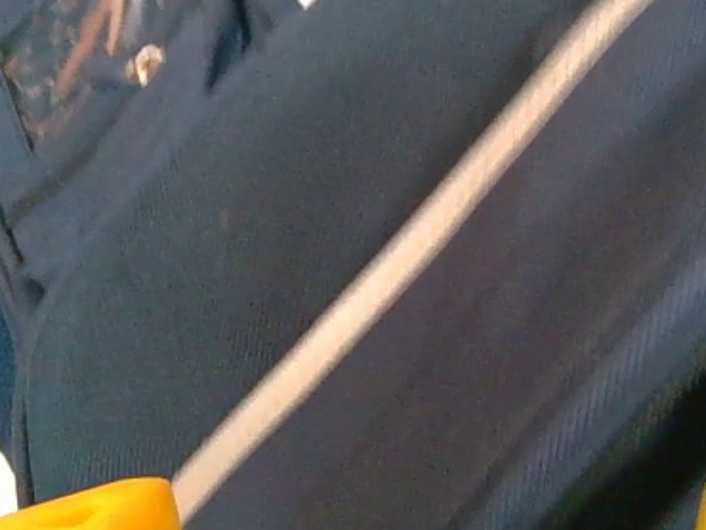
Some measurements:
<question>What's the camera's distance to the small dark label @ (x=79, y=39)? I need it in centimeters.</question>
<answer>29.6</answer>
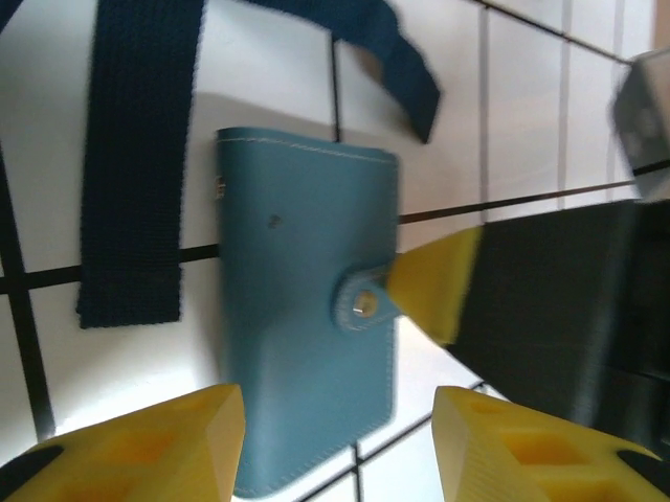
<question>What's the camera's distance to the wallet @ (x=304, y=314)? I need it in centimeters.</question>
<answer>12.8</answer>
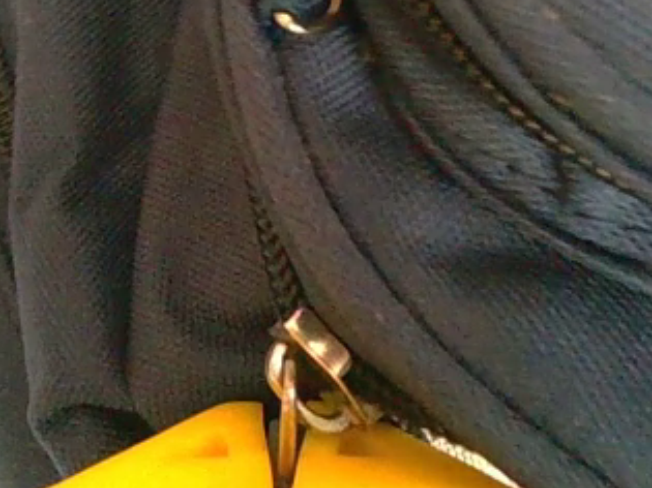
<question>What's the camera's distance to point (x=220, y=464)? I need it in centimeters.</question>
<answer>7.9</answer>
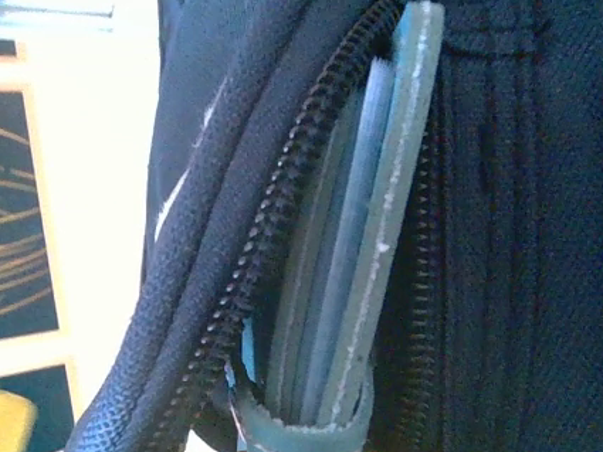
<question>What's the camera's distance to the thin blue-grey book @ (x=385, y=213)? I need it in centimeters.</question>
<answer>6.6</answer>
